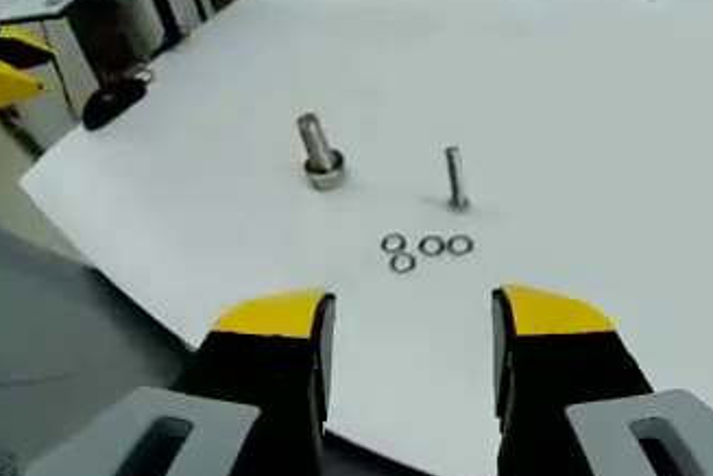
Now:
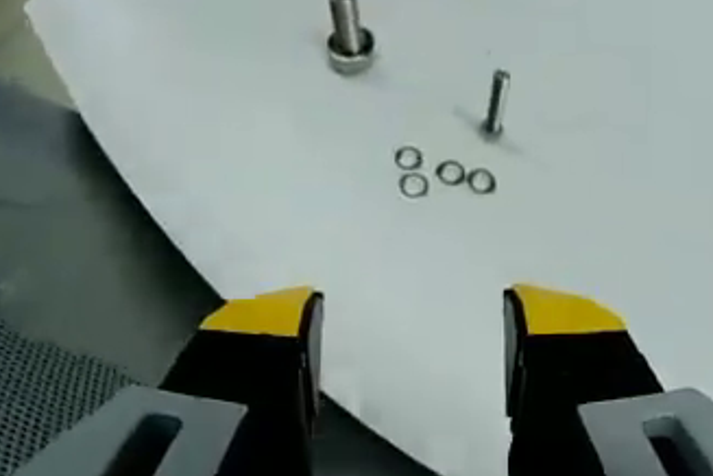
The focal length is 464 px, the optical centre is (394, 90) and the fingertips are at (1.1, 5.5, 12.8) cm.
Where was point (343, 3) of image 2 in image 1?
[310, 128]
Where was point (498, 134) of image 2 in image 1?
[465, 205]
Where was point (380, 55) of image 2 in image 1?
[351, 169]
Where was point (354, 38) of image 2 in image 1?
[325, 156]
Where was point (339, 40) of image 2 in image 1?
[312, 162]
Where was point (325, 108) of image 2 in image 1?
[309, 220]
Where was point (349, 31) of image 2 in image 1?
[320, 151]
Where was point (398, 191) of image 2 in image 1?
[389, 271]
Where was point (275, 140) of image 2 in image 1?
[274, 255]
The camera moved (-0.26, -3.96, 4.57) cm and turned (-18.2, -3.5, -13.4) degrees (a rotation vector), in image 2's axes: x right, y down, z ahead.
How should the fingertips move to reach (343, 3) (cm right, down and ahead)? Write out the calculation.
Match in image 1: (310, 128)
Lens distortion: small
Without the rotation = (310, 128) rotated by (18.2, 3.5, 13.4) degrees = (348, -38)
Shift in y = -38 - 3 = -41 px
Pixels from centre = -38 - 90 = -128 px
Depth = (focal length * move down - pixels from centre * move ahead) / shift = (464 * (-3.96) - (-128) * 4.57) / (-41) = (-1837.44 - (-584.96)) / (-41) = -1252.48 / (-41) = 30.5 cm
Right of the camera = (x - centre x) * depth / focal length = (343 - 394) * 30.5 / 464 = -3.4 cm
Down from the camera = (y - centre y) * depth / focal length = (3 - 90) * 30.5 / 464 = -5.7 cm
Offset = (right, down, depth) - fingertips = (-3.4, -5.7, 30.5) - (1.1, 5.5, 12.8) = (-4.5, -11.2, 17.7) cm
Would the fingertips close on that exact spot? no
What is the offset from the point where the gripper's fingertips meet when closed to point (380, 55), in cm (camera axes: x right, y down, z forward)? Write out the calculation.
Match in image 1: (351, 169)
Lens distortion: small
Without the rotation = (351, 169) rotated by (18.2, 3.5, 13.4) degrees = (380, 13)
Shift in y = 13 - 55 = -42 px
Pixels from centre = 13 - 90 = -77 px
Depth = (focal length * move down - pixels from centre * move ahead) / shift = (464 * (-3.96) - (-77) * 4.57) / (-42) = (-1837.44 - (-351.89)) / (-42) = -1485.55 / (-42) = 35.4 cm
Right of the camera = (x - centre x) * depth / focal length = (380 - 394) * 35.4 / 464 = -1.1 cm
Down from the camera = (y - centre y) * depth / focal length = (55 - 90) * 35.4 / 464 = -2.7 cm
Offset = (right, down, depth) - fingertips = (-1.1, -2.7, 35.4) - (1.1, 5.5, 12.8) = (-2.2, -8.2, 22.6) cm
Would the fingertips close on that exact spot? no
